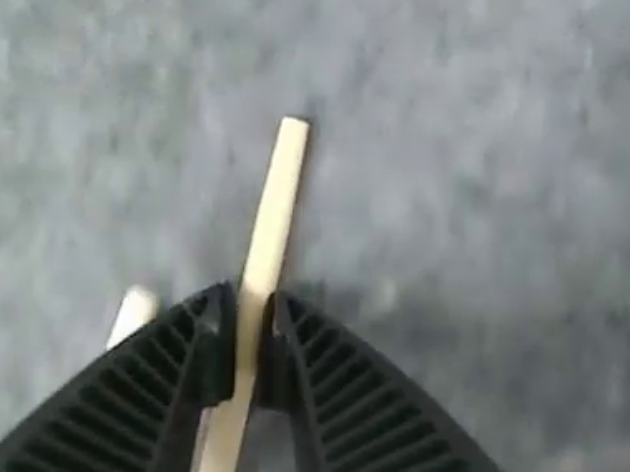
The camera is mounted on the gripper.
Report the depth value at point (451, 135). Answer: It's about 12.9 cm away.
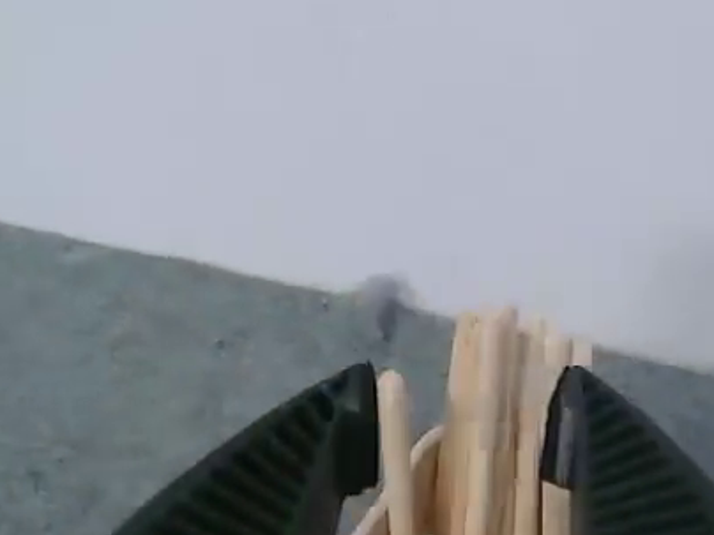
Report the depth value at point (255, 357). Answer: It's about 43.7 cm away.
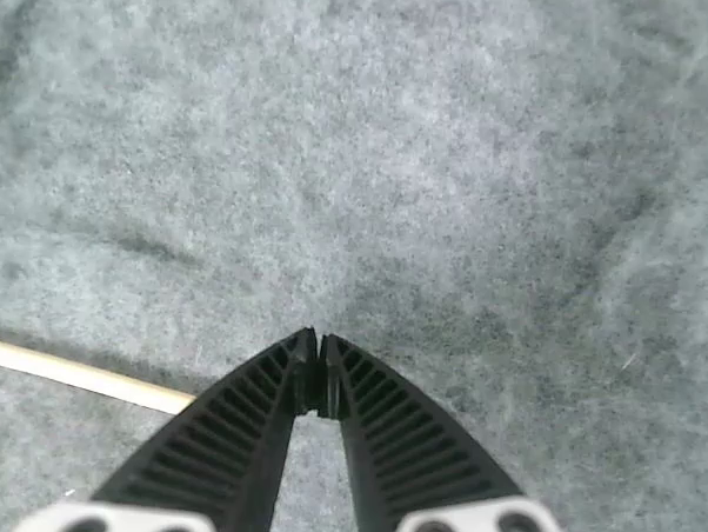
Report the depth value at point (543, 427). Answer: It's about 14.0 cm away.
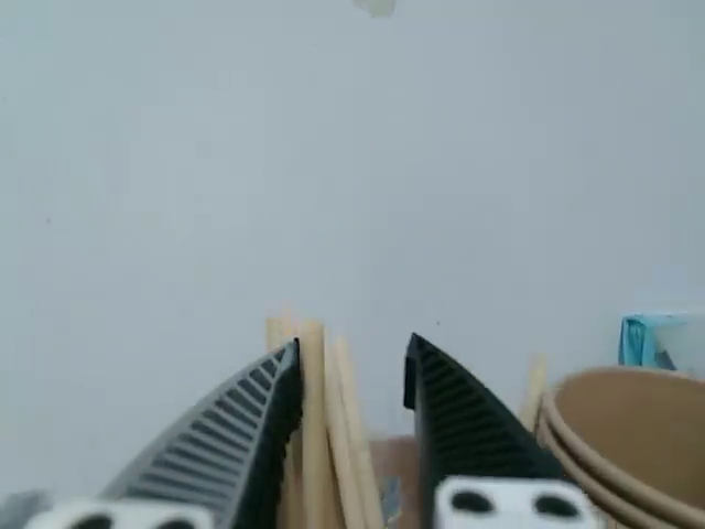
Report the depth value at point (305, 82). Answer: It's about 29.1 cm away.
